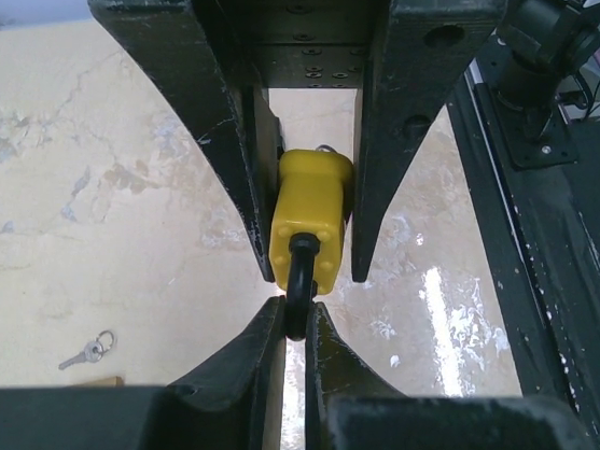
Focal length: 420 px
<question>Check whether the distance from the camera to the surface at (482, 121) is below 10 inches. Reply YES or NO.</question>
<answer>NO.</answer>
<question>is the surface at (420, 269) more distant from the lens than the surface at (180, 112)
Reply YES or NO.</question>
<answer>YES.</answer>
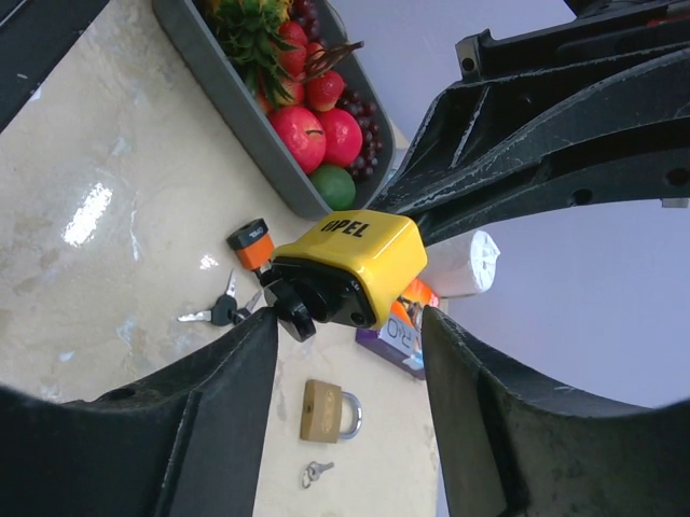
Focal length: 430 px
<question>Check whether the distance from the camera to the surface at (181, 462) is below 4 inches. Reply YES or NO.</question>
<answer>YES.</answer>
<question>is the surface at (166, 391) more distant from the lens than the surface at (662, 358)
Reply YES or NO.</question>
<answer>NO.</answer>
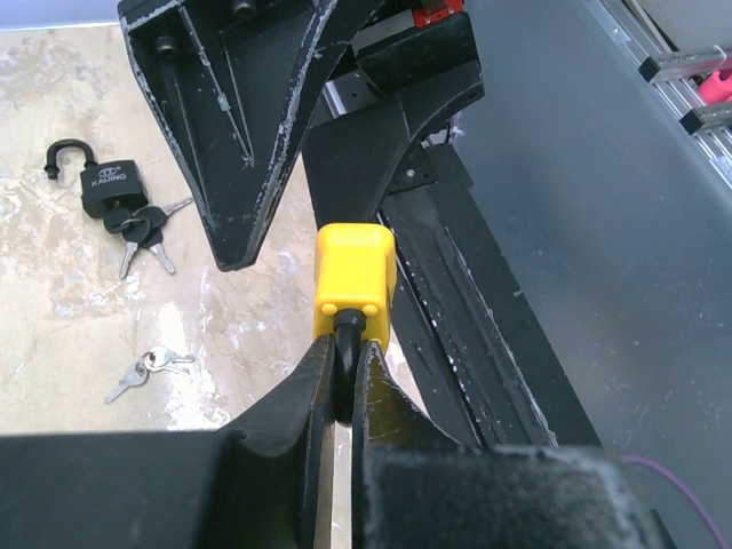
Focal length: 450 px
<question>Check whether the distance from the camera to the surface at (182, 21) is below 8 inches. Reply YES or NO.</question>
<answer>YES.</answer>
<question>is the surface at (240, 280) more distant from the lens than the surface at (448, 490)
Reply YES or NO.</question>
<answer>YES.</answer>
